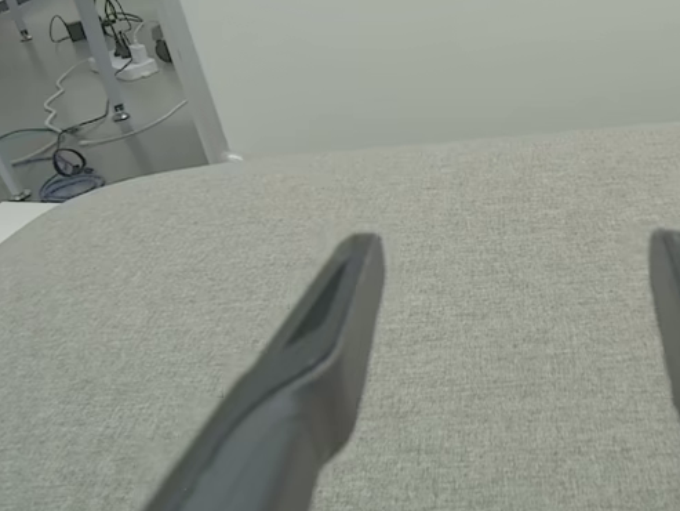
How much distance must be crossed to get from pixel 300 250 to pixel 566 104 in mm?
420

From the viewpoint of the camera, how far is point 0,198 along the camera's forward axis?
57.55 inches

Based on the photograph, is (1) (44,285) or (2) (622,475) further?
(1) (44,285)

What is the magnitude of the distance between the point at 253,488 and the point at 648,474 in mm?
188

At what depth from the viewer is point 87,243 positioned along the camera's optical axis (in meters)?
0.455

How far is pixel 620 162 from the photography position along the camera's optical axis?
38.1 centimetres

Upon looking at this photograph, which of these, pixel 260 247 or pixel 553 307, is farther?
pixel 260 247

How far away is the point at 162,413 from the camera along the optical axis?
0.992 feet

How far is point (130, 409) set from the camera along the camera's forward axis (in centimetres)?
30.9

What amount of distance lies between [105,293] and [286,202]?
111 millimetres

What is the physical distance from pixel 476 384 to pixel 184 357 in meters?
0.137

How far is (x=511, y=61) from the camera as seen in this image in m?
0.656

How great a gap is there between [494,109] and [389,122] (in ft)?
0.381

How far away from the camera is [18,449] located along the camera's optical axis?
31.0 cm

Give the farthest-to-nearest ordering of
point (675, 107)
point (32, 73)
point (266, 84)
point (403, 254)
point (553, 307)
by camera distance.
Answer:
point (32, 73), point (266, 84), point (675, 107), point (403, 254), point (553, 307)

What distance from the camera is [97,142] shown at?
1.650 m

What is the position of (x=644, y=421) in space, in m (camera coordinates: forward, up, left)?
(0.229, -0.061, -0.109)

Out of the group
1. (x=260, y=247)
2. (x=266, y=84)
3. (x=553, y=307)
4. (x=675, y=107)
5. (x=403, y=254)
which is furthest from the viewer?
(x=266, y=84)

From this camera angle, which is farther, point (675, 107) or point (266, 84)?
point (266, 84)

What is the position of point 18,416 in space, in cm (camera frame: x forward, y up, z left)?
(32.7, -6.8, 13.5)

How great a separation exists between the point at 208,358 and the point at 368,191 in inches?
5.75

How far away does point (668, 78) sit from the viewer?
62.3 cm

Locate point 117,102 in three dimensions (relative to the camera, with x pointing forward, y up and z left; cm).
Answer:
(172.8, 37.0, 51.7)
